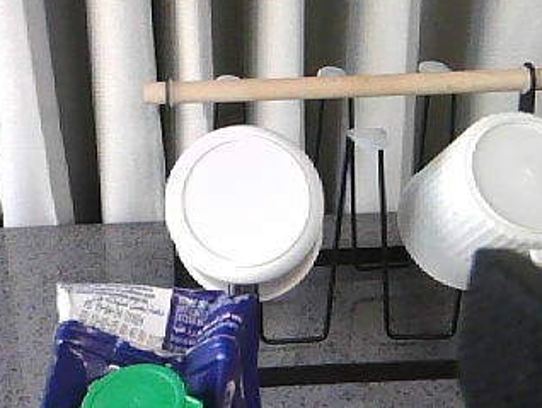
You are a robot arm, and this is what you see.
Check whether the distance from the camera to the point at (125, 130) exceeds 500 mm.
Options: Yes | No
Yes
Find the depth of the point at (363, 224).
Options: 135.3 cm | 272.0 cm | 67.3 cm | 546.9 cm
67.3 cm
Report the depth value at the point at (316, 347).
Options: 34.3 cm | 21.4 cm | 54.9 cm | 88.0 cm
54.9 cm
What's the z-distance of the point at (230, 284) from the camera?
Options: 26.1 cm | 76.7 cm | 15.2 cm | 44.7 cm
44.7 cm
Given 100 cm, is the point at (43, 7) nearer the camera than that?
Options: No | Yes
Yes
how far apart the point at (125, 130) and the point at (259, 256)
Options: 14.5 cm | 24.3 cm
24.3 cm
